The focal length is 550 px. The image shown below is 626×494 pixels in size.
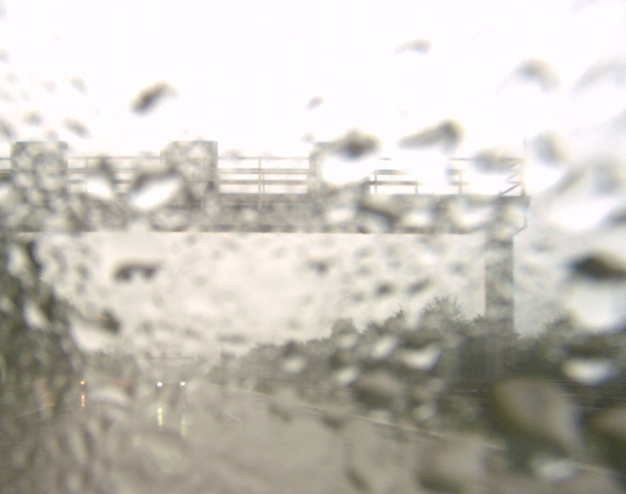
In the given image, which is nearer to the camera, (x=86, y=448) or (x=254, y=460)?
(x=254, y=460)

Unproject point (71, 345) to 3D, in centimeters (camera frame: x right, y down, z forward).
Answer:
(-3148, 1198, 6569)

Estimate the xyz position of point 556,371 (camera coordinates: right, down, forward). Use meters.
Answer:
(19.13, 10.89, 51.57)

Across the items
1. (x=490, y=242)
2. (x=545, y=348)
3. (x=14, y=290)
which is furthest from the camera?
(x=14, y=290)

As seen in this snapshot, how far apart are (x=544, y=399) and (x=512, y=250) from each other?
13.7ft

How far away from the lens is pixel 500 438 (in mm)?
12410

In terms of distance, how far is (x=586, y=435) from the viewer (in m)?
11.5

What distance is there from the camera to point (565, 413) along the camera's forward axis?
11.4 metres

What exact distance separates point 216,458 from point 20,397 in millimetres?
29186

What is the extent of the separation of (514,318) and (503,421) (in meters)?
3.27

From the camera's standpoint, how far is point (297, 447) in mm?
10779

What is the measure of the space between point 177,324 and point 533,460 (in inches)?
349

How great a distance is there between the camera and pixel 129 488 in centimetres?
672

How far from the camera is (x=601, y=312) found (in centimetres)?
4827

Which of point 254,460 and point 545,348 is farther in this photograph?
point 545,348

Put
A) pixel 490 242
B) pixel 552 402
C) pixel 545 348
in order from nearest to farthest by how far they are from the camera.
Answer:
pixel 552 402 < pixel 490 242 < pixel 545 348

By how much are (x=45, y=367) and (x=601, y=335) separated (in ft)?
175

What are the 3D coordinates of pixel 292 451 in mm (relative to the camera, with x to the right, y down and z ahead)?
(-390, 3947, 10438)

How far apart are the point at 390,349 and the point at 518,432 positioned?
66966 millimetres

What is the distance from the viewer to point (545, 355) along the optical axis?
5167 cm

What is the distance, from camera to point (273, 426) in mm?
14740

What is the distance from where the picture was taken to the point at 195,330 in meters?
2.72

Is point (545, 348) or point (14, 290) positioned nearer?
point (545, 348)
